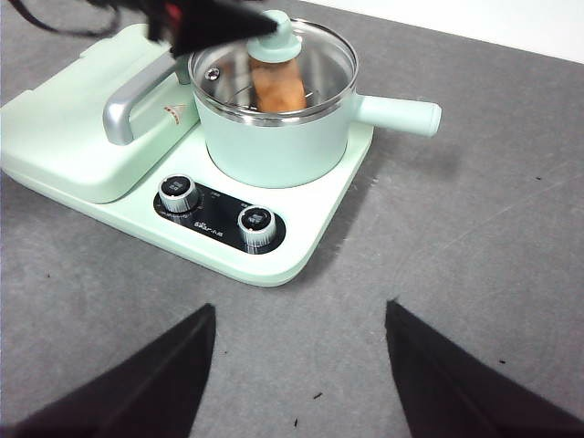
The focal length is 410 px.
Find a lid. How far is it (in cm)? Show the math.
Location: (220, 70)
Opposite edges: (255, 38), (303, 122)
Apparent size = √((303 − 255)² + (122 − 38)²) = 97 px
Real size ≈ 8.8 cm
Depth = focal length × real size / apparent size = 410 × 8.8 / 97 = 37.2 cm
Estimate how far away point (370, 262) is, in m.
0.423
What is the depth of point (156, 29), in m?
0.364
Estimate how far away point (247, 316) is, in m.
0.386
